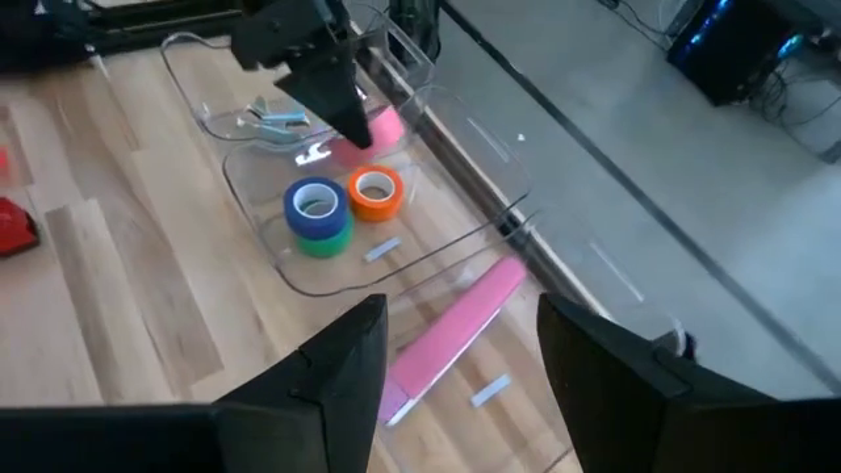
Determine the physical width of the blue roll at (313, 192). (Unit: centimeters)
About 5.9 cm, judging by the image.
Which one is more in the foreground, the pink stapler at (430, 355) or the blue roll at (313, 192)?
The pink stapler is closest.
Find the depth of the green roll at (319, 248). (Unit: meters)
I'd estimate 0.433 m.
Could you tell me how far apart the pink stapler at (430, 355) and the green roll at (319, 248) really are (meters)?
The distance is about 0.164 m.
